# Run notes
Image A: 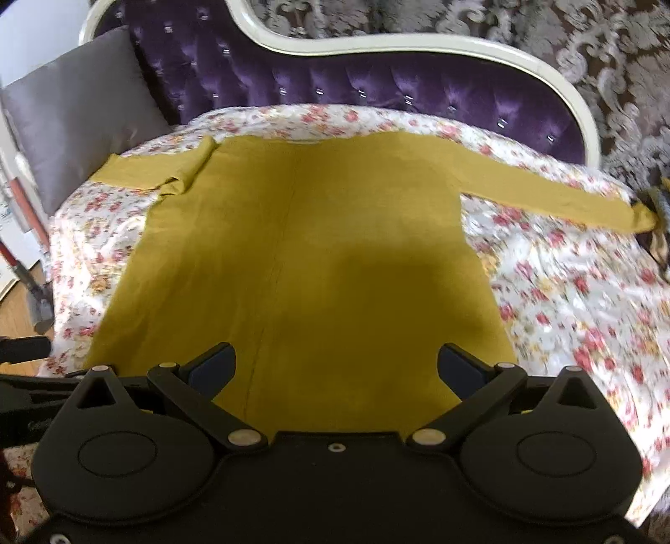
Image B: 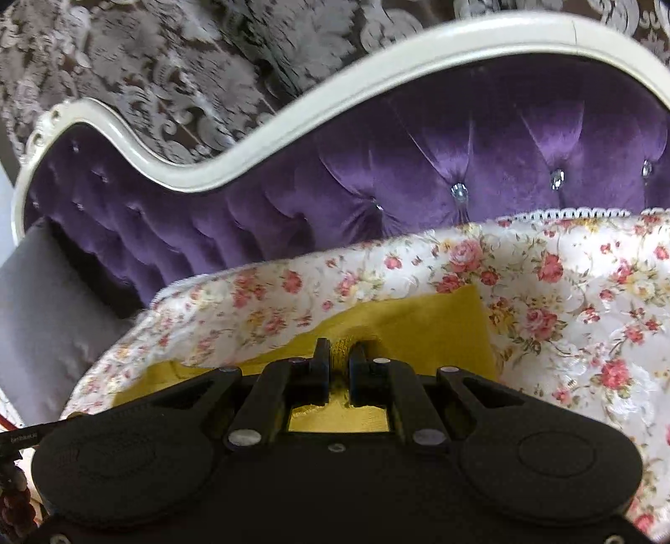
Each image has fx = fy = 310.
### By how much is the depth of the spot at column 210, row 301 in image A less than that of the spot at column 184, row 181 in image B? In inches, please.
8

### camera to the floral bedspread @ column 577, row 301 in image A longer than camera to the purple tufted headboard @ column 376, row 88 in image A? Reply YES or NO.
NO.

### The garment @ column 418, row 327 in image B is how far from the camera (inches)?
7

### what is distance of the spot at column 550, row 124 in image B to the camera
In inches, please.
7

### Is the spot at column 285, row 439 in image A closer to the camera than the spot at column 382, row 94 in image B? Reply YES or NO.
YES.

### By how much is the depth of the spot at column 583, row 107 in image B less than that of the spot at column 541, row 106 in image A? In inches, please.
10

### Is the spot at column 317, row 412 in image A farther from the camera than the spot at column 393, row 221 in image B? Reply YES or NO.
NO.

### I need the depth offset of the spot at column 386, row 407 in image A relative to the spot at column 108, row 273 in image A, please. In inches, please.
-4

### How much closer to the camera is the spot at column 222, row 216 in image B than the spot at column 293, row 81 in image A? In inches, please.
6

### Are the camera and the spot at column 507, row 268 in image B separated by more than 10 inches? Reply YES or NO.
NO.

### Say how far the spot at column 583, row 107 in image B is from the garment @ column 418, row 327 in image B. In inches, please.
9

